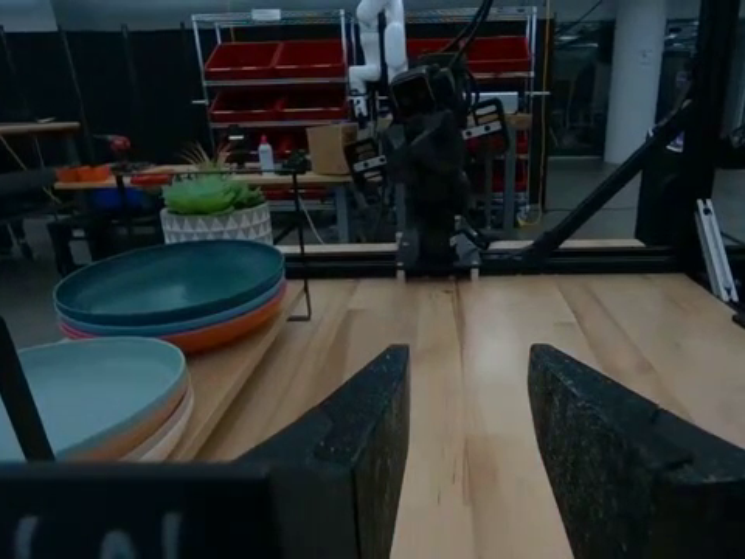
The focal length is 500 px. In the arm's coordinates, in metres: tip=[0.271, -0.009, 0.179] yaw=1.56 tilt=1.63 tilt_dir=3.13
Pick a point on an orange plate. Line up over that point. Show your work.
Orange plate: pixel (199, 340)
Spot straight below the gripper: below the picture
Gap right in the picture ~ -0.201 m
Gap up in the picture ~ 0.280 m
Picture right, in the arm's axes = (cos(yaw), sin(yaw)) = (cos(1.56), sin(1.56)) = (0.011, 1.000)
Picture up, in the arm's axes = (-sin(yaw), cos(yaw)) = (-1.000, 0.011)
Move = gap right * picture right + gap up * picture up = -0.201 * (0.011, 1.000) + 0.280 * (-1.000, 0.011) = (-0.282, -0.198) m
Target = tip + move = (0.271, -0.009) + (-0.282, -0.198) = (-0.011, -0.207) m
Length of the move = sqrt((-0.282)**2 + (-0.198)**2) = 0.345 m
Lined up to begin with (within 0.02 m)? 0.345 >= 0.02, so no
